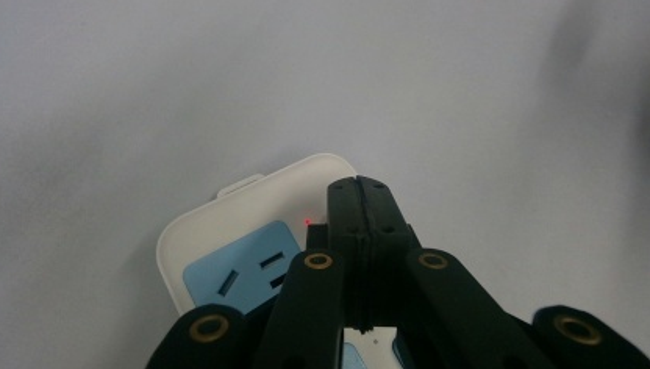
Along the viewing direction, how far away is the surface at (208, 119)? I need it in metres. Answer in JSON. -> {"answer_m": 0.146}
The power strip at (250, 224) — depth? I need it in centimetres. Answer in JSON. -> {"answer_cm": 10.7}
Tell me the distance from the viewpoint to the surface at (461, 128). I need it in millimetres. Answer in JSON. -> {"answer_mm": 172}
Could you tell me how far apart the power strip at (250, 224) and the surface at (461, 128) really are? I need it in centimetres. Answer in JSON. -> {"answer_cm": 12.1}
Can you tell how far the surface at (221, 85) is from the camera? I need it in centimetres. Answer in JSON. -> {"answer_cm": 15.2}
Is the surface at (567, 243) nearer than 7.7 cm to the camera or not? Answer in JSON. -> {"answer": false}
